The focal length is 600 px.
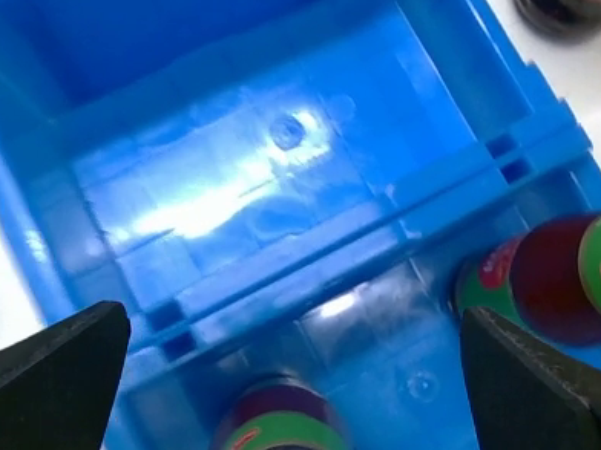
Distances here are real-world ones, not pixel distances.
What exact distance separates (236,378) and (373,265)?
0.12 m

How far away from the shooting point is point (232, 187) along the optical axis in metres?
0.32

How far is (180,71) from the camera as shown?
335 millimetres

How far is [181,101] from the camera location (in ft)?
1.09

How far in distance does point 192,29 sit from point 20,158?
12.2 cm

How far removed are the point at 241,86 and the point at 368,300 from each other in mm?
136

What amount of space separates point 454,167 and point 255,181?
133 millimetres

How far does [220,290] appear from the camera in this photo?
20.4 cm

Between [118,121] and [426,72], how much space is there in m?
0.17

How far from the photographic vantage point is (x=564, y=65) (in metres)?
0.35

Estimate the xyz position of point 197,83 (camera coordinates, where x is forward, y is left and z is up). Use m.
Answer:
(0.334, 0.056, 0.077)

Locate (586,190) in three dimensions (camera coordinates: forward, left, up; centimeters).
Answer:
(27.8, -13.4, 1.6)

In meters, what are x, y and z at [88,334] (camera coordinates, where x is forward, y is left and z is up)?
(0.128, 0.045, -0.023)

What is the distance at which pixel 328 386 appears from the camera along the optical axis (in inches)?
12.09

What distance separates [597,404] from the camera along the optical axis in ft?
0.27

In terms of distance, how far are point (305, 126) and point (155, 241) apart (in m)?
0.10

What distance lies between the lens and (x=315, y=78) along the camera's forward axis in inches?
13.35

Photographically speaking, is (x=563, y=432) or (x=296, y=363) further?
(x=296, y=363)

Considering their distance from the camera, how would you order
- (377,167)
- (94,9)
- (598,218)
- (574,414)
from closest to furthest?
(574,414), (598,218), (94,9), (377,167)

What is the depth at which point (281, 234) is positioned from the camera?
32.1cm

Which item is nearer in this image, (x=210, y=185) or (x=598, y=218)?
(x=598, y=218)

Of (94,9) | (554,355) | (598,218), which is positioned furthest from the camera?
(94,9)

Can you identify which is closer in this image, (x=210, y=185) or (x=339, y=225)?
(x=339, y=225)
